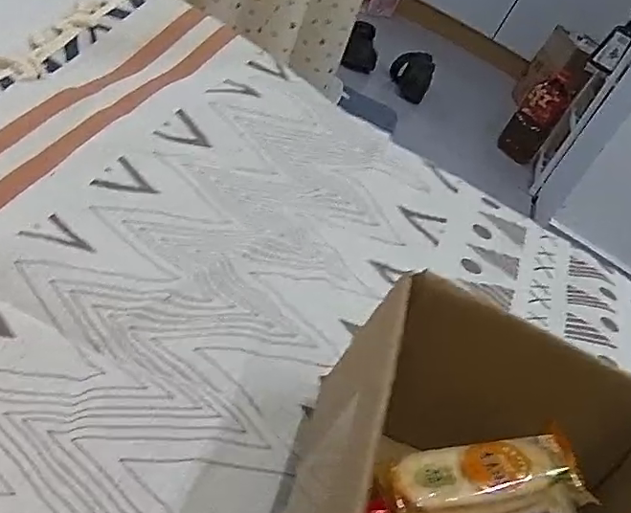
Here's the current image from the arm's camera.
- the surface at column 33, row 43–the surface at column 208, row 285 distance: 294 mm
- d(the surface at column 528, row 487, the surface at column 465, row 15): 2574 mm
- range to the surface at column 528, row 487: 292 mm
